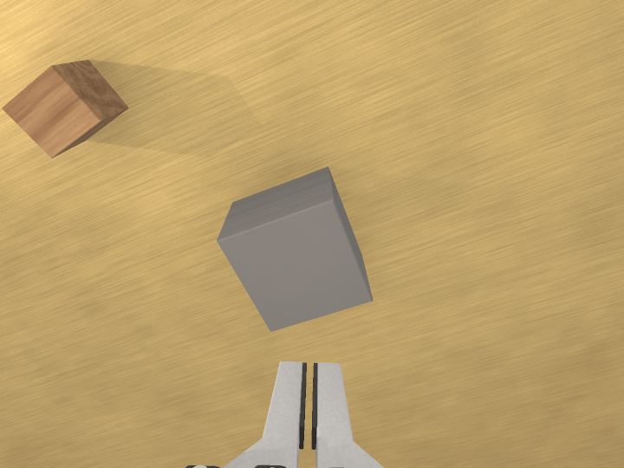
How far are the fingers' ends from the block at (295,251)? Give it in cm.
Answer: About 6.1 cm straight-line.
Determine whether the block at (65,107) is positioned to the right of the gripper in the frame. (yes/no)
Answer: No
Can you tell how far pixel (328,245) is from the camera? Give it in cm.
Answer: Depth: 15.9 cm.
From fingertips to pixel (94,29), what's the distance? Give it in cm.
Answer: 16.0 cm, roughly.
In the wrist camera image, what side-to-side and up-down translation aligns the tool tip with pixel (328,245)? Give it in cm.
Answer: It needs 0.6 cm right and 0.8 cm up.
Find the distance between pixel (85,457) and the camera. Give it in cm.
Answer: Around 29.9 cm.
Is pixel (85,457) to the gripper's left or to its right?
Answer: Hmm, left.
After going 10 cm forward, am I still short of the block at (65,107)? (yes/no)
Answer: No
